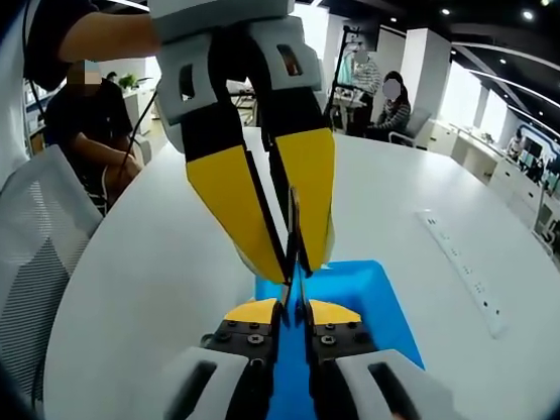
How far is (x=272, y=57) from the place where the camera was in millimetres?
78

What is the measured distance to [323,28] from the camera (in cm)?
293.5

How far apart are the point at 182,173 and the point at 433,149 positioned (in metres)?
3.439

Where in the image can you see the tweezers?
(287, 292)

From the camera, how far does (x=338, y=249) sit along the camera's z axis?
275 millimetres

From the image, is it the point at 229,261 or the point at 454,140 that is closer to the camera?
the point at 229,261

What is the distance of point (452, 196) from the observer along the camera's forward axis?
0.445 metres

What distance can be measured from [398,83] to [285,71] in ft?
7.136

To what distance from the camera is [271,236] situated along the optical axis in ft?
0.219

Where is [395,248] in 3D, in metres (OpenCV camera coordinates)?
(0.170, 0.059, 0.281)

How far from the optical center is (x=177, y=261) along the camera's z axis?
0.765 feet

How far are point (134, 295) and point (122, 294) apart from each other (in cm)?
1.7

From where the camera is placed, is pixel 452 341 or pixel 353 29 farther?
pixel 353 29

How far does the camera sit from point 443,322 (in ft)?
0.580

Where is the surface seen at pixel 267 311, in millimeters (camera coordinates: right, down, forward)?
(-6, 48, 93)

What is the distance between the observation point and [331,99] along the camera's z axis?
5.406ft

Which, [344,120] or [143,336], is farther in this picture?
[344,120]

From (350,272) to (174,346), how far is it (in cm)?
18.8
